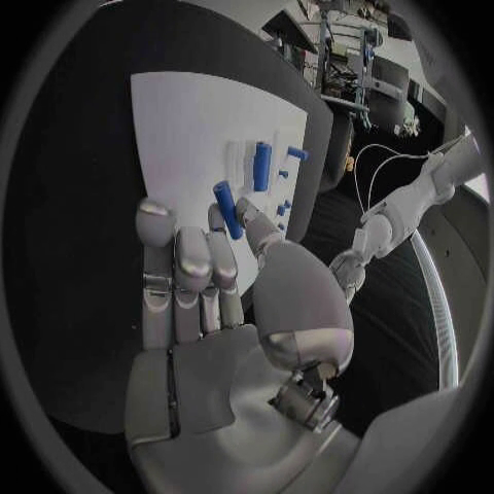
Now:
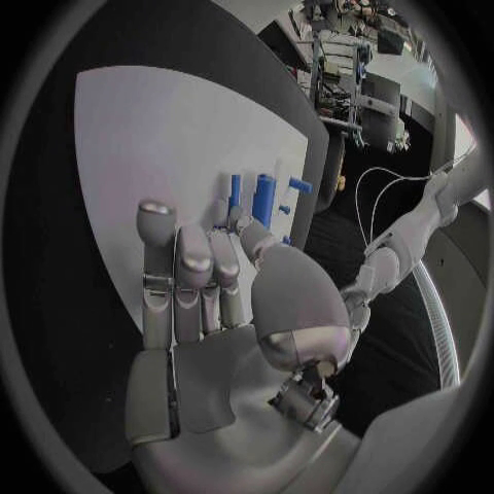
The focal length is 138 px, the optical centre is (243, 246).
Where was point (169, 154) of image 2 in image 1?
[199, 124]
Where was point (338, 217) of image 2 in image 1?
[344, 198]
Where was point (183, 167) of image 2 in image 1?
[207, 133]
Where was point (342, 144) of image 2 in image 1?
[350, 125]
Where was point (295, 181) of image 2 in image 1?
[294, 150]
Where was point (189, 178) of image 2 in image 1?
[211, 141]
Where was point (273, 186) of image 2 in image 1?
[269, 151]
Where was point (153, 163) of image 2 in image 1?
[189, 128]
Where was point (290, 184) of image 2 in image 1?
[289, 152]
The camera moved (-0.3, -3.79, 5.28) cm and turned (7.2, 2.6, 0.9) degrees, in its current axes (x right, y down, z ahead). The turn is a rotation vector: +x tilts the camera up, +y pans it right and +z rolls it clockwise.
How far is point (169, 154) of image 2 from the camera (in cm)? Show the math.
In image 1: (199, 124)
Lens distortion: too large to triangulate
Estimated depth ≈ 8.3 cm
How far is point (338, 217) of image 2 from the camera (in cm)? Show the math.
In image 1: (344, 198)
Lens distortion: too large to triangulate
Estimated depth ≈ 263.0 cm
